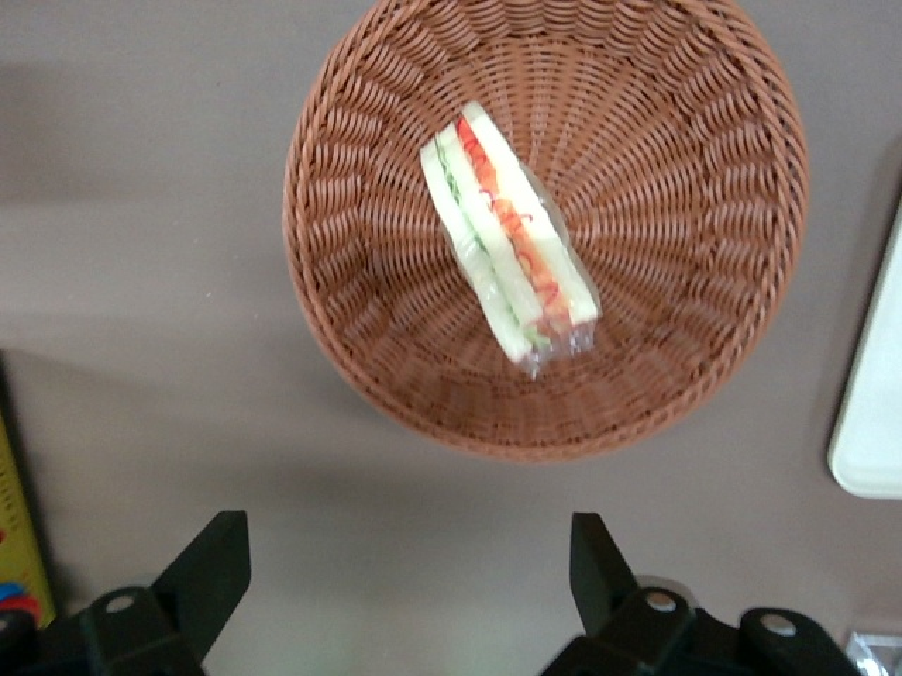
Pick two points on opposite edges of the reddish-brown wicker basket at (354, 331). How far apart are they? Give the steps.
Actual size ≈ 28.9 cm
Opposite edges: (283, 230), (802, 230)
Size in pixels = 802 − 283 = 519 px
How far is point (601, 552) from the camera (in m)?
0.123
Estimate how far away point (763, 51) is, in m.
0.268
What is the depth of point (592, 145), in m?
0.326
